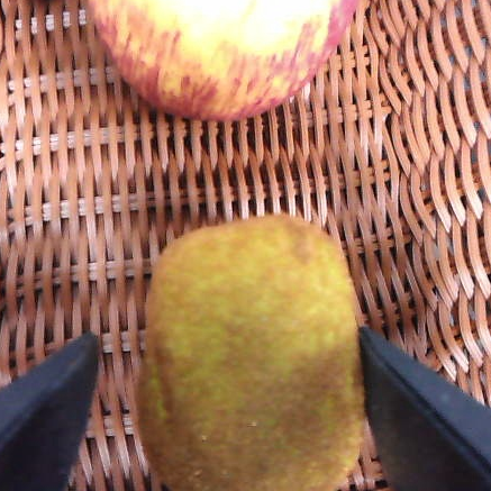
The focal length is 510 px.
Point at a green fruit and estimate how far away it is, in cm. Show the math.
Pixel: (251, 396)
Edges: (146, 353), (358, 353)
Apparent span = 358 - 146 = 212 px
Actual span: about 4.7 cm
Depth = focal length * actual span / apparent span = 510 * 4.7 / 212 = 11.3 cm
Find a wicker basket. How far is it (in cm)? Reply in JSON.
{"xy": [26, 190], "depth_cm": 16.1}
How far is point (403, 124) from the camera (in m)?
0.171
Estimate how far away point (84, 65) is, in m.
0.171
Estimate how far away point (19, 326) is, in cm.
15.2
